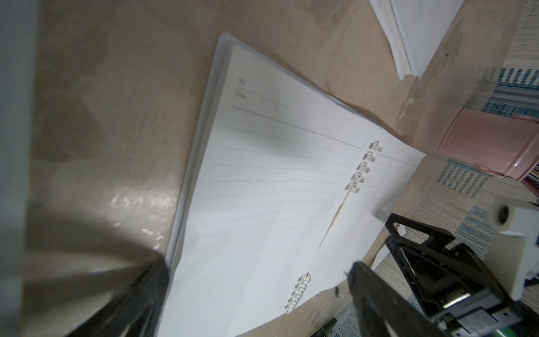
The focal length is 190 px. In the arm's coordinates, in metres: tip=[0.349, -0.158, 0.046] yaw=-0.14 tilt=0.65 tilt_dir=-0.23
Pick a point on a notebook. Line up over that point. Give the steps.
Notebook: pixel (290, 159)
Spot straight below the gripper: (234, 234)
Gap right in the image: about 0.042 m
Gap up in the image: about 0.035 m
Image right, in the arm's axes = (cos(yaw), sin(yaw)) = (cos(-0.14), sin(-0.14)) = (0.990, -0.140)
Image up, in the arm's axes = (-sin(yaw), cos(yaw)) = (0.140, 0.990)
Move = gap right * image right + gap up * image up = 0.042 * (0.990, -0.140) + 0.035 * (0.140, 0.990) = (0.046, 0.029) m
Target = tip + move = (0.349, -0.158) + (0.046, 0.029) = (0.395, -0.129) m
Length of the move = sqrt(0.046^2 + 0.029^2) = 0.054 m
Lined up before the move (within 0.02 m)? 0.054 >= 0.02, so no
